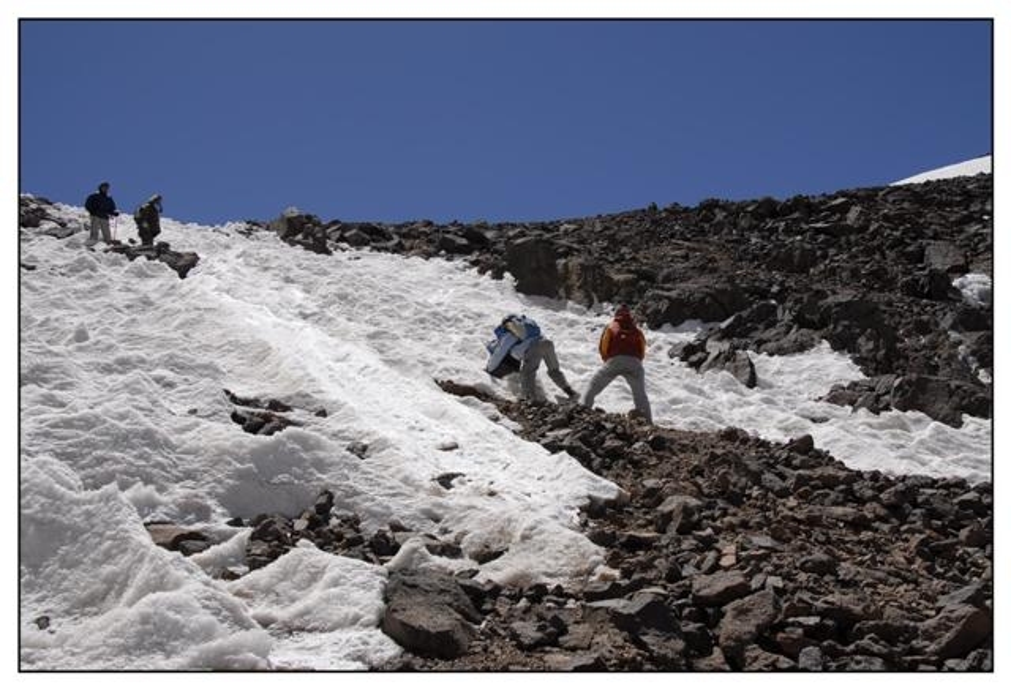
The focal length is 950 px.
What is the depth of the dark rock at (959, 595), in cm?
739.8
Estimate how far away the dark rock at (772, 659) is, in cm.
651.2
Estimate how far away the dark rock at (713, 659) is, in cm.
658.8
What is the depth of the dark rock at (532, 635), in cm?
668.0
